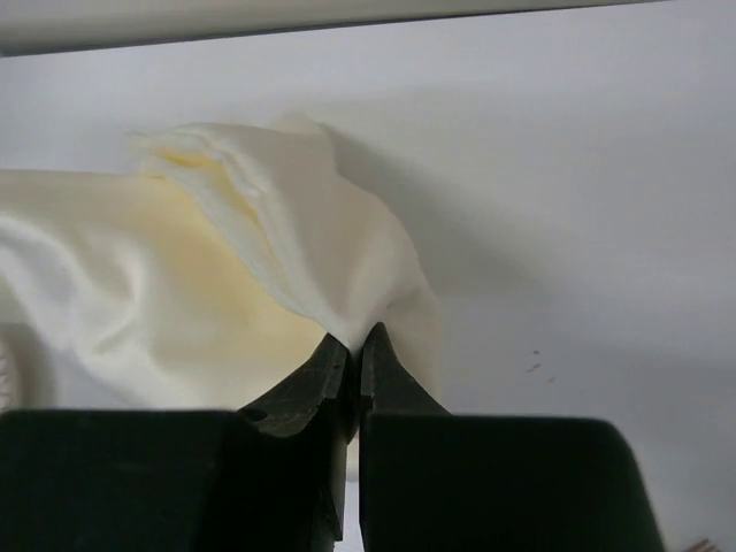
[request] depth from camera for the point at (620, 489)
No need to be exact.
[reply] 3cm.
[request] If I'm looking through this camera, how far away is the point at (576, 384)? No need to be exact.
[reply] 32cm.
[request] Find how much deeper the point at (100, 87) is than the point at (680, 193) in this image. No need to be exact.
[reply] 22cm.
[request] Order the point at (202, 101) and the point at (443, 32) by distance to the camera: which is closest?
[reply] The point at (443, 32).
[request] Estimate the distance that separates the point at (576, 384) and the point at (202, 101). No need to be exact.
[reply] 45cm.
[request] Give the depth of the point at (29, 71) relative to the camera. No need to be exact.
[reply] 60cm.
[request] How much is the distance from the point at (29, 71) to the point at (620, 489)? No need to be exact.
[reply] 80cm.
